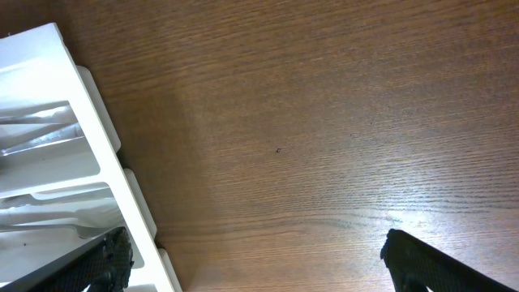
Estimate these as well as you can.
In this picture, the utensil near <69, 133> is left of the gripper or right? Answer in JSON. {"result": "left"}
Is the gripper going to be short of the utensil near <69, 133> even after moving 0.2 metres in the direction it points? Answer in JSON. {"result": false}
